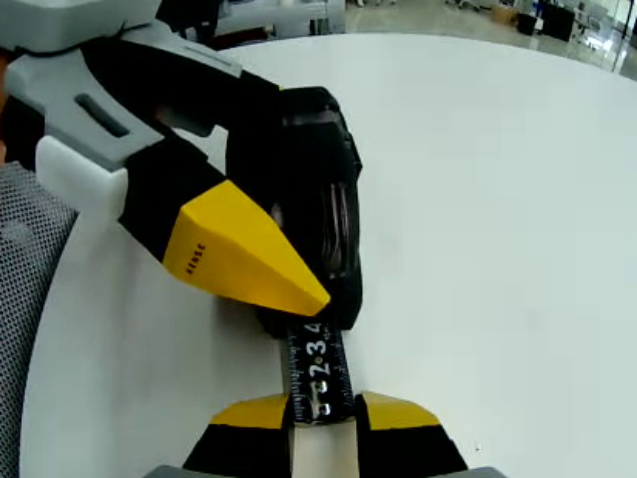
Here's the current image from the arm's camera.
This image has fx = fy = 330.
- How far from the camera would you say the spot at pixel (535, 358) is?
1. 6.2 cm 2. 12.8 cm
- 2
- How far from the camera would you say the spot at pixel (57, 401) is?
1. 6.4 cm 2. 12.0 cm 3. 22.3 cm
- 2
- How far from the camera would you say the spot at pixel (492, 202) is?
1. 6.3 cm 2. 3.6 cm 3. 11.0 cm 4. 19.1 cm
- 4
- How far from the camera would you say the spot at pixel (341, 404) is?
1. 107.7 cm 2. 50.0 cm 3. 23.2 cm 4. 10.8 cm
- 4
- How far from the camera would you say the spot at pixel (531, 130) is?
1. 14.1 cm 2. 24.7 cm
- 2
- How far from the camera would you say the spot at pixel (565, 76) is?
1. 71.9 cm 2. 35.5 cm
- 2
